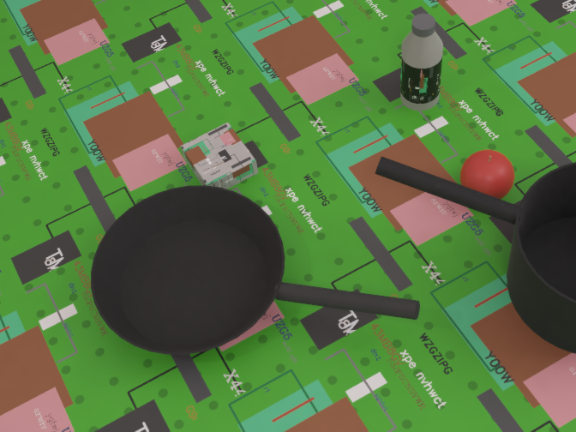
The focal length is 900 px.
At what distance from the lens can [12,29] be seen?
142.7 cm

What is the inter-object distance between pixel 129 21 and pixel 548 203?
27.94 inches

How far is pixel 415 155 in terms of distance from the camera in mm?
1221

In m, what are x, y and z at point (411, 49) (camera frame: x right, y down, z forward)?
(0.161, -0.218, 1.180)

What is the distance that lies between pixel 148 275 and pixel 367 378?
0.308 m

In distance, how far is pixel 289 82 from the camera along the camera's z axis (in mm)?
1314

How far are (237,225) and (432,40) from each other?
0.348m

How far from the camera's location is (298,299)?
3.493 ft

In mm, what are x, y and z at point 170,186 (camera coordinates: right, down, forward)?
(-161, -40, 1228)

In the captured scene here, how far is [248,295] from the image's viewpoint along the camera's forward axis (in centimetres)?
111.8

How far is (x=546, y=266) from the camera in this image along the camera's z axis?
3.624 feet

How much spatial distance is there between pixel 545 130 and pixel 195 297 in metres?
0.523

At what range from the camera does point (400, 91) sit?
126.8 centimetres

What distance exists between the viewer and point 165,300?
1.124m

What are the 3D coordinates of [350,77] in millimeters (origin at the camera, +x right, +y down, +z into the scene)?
(90, -201, 1309)

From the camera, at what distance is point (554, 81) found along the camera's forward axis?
1.272 metres
